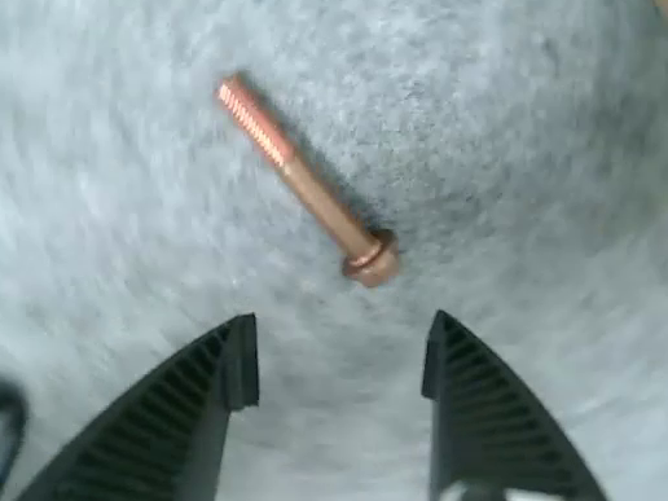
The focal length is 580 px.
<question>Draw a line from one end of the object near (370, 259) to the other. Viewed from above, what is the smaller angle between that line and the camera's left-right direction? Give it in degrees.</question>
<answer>48</answer>
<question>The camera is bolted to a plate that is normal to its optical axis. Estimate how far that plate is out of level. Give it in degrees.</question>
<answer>27</answer>
